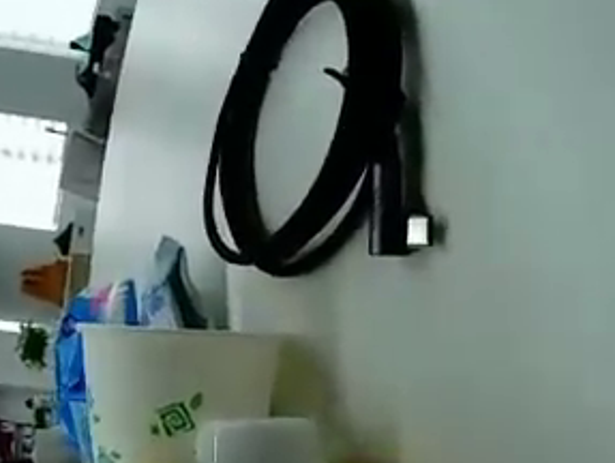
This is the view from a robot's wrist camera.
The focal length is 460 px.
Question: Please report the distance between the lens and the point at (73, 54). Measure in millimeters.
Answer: I'd estimate 2374 millimeters.

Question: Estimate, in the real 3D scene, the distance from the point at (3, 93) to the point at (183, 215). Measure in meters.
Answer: About 3.053 meters, straight-line.

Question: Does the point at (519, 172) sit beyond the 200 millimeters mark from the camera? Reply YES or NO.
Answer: NO

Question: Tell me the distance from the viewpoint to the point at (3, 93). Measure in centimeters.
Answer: Roughly 246.5 centimeters.

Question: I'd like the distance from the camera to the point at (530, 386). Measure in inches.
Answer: 3.4 inches, roughly.

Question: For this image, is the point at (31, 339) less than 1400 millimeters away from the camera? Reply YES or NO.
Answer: NO

